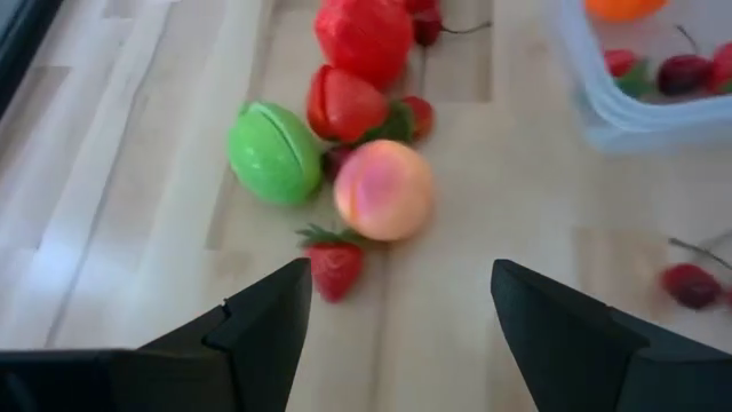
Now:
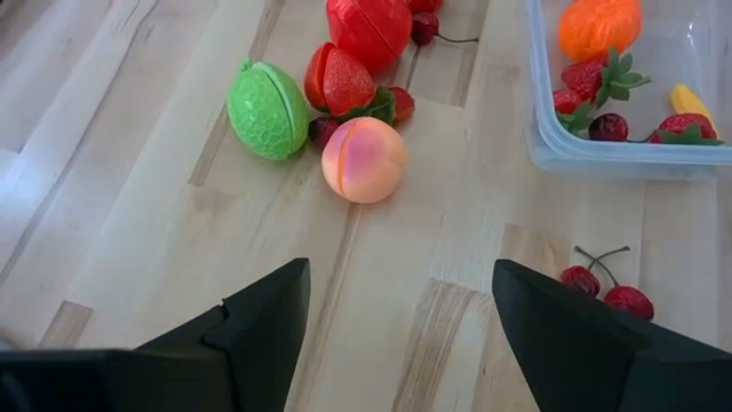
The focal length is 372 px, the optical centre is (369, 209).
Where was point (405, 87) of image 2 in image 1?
[419, 94]
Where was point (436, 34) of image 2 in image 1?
[442, 29]
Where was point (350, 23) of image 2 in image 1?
[344, 38]
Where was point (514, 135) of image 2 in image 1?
[558, 121]
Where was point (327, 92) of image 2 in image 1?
[333, 119]
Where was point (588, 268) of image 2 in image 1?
[694, 263]
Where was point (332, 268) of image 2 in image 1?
[376, 318]
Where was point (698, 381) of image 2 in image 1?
on the gripper
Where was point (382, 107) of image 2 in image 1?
[398, 122]
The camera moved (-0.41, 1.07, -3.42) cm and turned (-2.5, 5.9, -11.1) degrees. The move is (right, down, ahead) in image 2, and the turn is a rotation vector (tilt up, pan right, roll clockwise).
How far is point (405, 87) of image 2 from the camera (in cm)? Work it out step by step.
Match in image 1: (419, 94)
Lens distortion: small
With the camera's turn undone = (419, 94) rotated by (2.5, -5.9, 11.1) degrees = (404, 86)
Disparity in x = 404 − 405 = -1 px, too small to triangulate
Depth ≈ 28.2 cm
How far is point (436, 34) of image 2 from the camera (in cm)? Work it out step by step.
Match in image 1: (442, 29)
Lens distortion: small
With the camera's turn undone = (442, 29) rotated by (2.5, -5.9, 11.1) degrees = (439, 26)
Disparity in y = 26 − 34 = -8 px, too small to triangulate
Depth ≈ 28.8 cm
